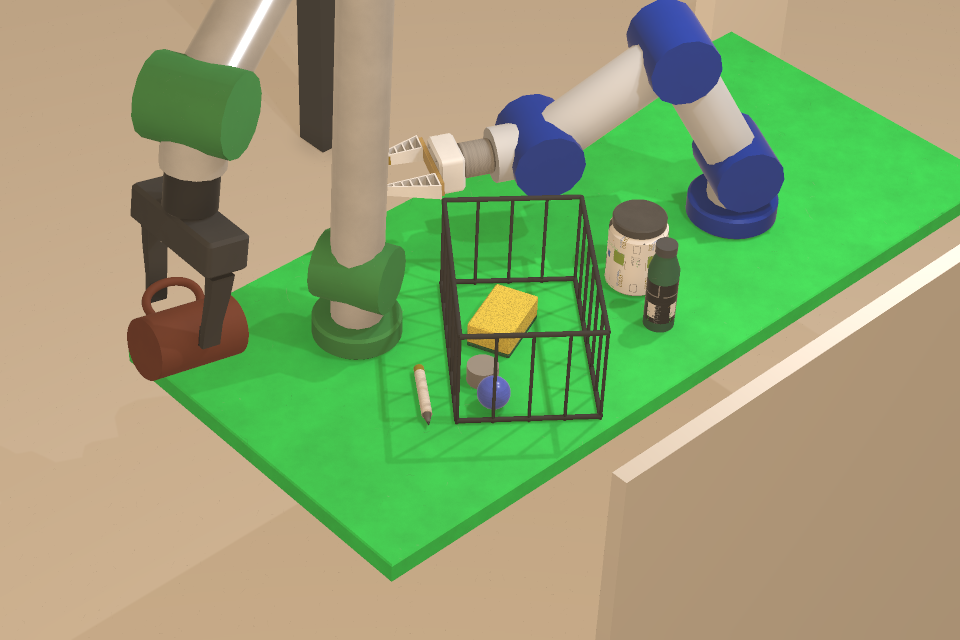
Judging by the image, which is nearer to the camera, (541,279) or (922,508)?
(922,508)

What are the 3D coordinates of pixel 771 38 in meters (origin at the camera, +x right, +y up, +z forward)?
(0.667, 0.644, 4.930)

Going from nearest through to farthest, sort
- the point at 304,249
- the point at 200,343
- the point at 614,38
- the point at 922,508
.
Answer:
the point at 200,343, the point at 922,508, the point at 304,249, the point at 614,38

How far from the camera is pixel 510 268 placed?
2.986 m

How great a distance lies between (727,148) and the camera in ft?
9.886

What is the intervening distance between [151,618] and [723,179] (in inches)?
53.23

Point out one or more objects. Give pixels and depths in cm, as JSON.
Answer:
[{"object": "sponge", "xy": [503, 318], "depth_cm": 288.5}, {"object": "mug", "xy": [179, 334], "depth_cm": 229.4}]

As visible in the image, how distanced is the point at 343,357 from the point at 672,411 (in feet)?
4.693

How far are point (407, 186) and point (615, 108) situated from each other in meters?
0.302

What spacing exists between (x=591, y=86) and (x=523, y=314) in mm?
326

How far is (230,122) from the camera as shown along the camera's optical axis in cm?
216.8

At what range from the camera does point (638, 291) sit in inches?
117.25

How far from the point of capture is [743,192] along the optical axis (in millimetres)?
3052

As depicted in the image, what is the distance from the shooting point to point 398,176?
473.2 centimetres

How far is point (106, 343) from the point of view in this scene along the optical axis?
4.274 metres

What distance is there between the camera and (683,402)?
4.197 m

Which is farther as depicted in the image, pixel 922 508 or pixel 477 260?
pixel 477 260

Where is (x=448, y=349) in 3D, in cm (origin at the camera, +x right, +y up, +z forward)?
(-4.2, -3.9, 287.9)
